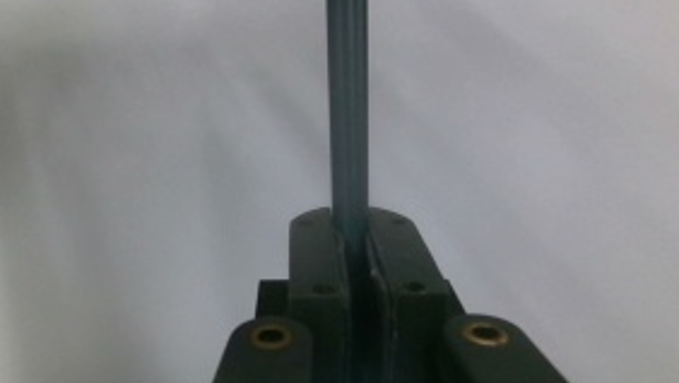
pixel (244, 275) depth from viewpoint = 194 mm.
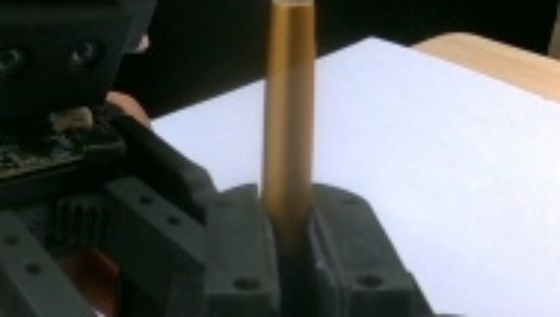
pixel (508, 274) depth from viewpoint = 328 mm.
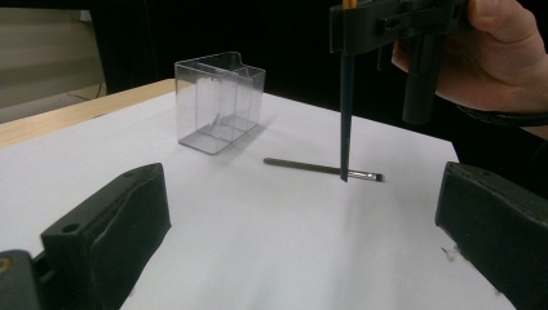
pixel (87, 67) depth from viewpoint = 1474 mm.
